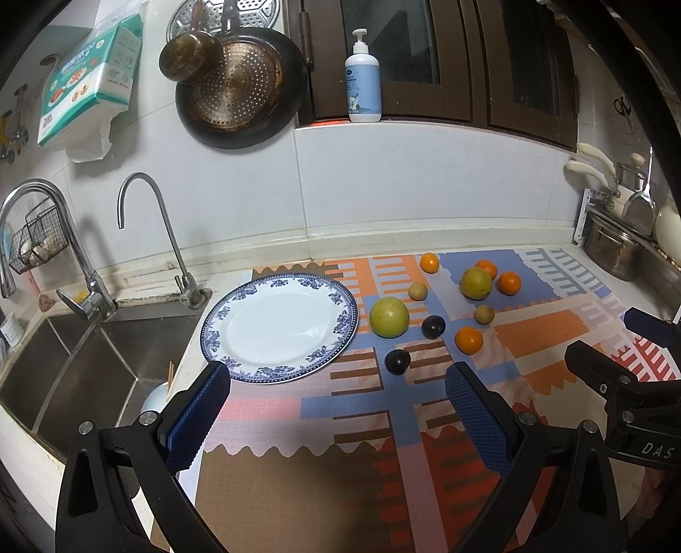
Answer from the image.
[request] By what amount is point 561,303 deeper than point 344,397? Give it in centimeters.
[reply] 7.4 cm
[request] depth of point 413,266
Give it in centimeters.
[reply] 44.9 cm
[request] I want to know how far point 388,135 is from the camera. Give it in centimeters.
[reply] 39.0 cm
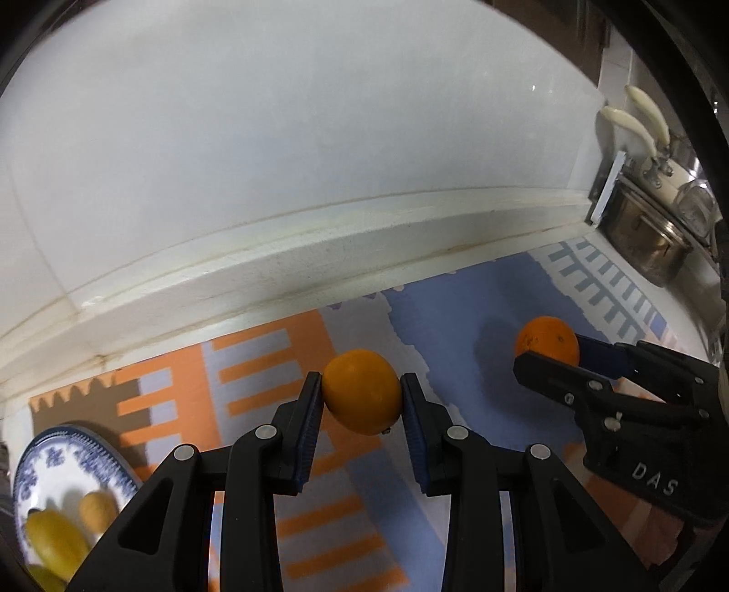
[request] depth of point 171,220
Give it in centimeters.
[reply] 14.2 cm
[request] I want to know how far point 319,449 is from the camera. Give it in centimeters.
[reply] 13.8 cm
